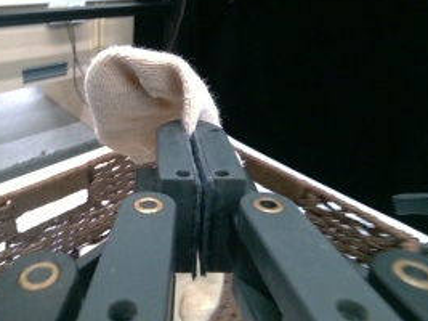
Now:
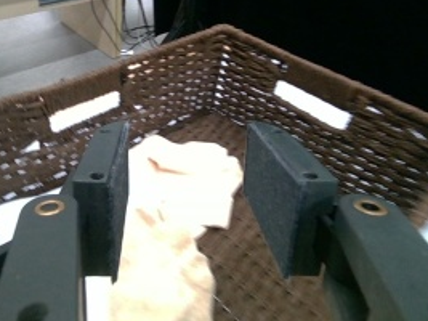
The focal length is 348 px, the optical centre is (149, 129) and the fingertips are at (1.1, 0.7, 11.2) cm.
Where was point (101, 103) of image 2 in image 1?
[69, 201]
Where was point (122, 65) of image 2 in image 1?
[89, 166]
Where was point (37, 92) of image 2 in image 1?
[5, 196]
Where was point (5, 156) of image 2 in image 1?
out of view
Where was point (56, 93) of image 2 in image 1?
[24, 196]
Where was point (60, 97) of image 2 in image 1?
[27, 199]
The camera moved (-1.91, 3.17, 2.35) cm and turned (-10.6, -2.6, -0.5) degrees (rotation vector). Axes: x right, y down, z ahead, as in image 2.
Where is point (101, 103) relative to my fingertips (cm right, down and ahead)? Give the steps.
Match in image 1: (69, 201)
Lens distortion: small
Without the rotation = (69, 201) rotated by (10.6, 2.6, 0.5) degrees = (87, 135)
Disparity in y = 135 - 103 = 32 px
Pixels from centre = 135 - 129 = 6 px
Depth = (focal length * move down - pixels from centre * move ahead) / disparity = (348 * 3.17 - 6 * 2.35) / 32 = (1103.16 - 14.1) / 32 = 1089.06 / 32 = 34.0 cm
Right of the camera = (x - centre x) * depth / focal length = (101 - 149) * 34.0 / 348 = -4.7 cm
Down from the camera = (y - centre y) * depth / focal length = (103 - 129) * 34.0 / 348 = -2.5 cm
Offset = (right, down, depth) - fingertips = (-4.7, -2.5, 34.0) - (1.1, 0.7, 11.2) = (-5.8, -3.2, 22.8) cm
Between the fingers? no
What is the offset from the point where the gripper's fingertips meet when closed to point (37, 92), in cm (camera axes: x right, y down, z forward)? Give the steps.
Match in image 1: (5, 196)
Lens distortion: small
Without the rotation = (5, 196) rotated by (10.6, 2.6, 0.5) degrees = (25, 129)
Disparity in y = 129 - 92 = 37 px
Pixels from centre = 129 - 129 = 0 px
Depth = (focal length * move down - pixels from centre * move ahead) / disparity = (348 * 3.17 - 0 * 2.35) / 37 = (1103.16 - 0) / 37 = 1103.16 / 37 = 29.8 cm
Right of the camera = (x - centre x) * depth / focal length = (37 - 149) * 29.8 / 348 = -9.6 cm
Down from the camera = (y - centre y) * depth / focal length = (92 - 129) * 29.8 / 348 = -3.2 cm
Offset = (right, down, depth) - fingertips = (-9.6, -3.2, 29.8) - (1.1, 0.7, 11.2) = (-10.7, -3.9, 18.6) cm
Between the fingers? no
